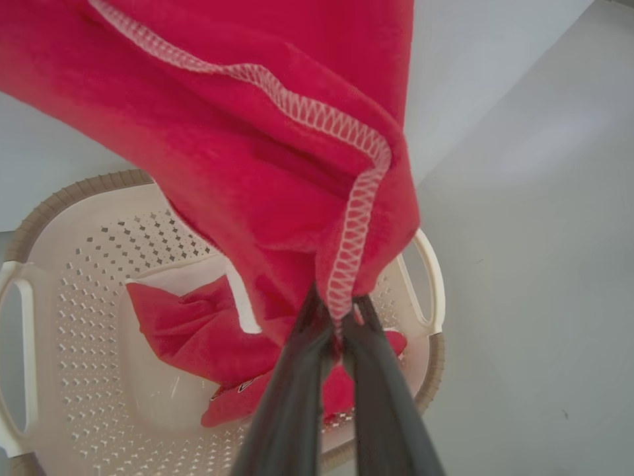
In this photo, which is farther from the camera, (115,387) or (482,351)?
(482,351)

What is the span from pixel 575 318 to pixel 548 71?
0.606m

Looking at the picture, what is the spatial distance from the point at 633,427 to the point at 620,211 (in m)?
0.393

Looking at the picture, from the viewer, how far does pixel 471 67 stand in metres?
0.219

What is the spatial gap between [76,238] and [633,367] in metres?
0.721

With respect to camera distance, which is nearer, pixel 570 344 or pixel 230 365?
pixel 230 365

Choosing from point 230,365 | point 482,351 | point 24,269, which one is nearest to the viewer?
point 24,269

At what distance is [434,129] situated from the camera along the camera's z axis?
28.5 centimetres

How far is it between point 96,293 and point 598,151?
90.2 centimetres

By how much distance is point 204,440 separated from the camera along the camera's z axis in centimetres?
28.2

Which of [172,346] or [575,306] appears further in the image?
[575,306]

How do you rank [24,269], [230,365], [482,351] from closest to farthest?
[24,269], [230,365], [482,351]

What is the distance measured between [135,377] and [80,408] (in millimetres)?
71

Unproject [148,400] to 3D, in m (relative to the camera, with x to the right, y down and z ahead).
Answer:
(-0.154, 0.149, 0.302)

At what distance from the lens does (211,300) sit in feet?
1.088

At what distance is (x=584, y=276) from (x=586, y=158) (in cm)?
28.9

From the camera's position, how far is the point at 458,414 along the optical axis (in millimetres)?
372

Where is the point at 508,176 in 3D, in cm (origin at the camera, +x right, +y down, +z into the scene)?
(33.9, -10.8, 54.3)

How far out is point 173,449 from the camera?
274 mm

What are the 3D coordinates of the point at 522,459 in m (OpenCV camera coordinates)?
(0.248, 0.268, 0.367)

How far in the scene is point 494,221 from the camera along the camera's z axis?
1.632 feet

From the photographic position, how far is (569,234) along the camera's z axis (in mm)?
523

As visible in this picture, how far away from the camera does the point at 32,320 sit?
212 mm
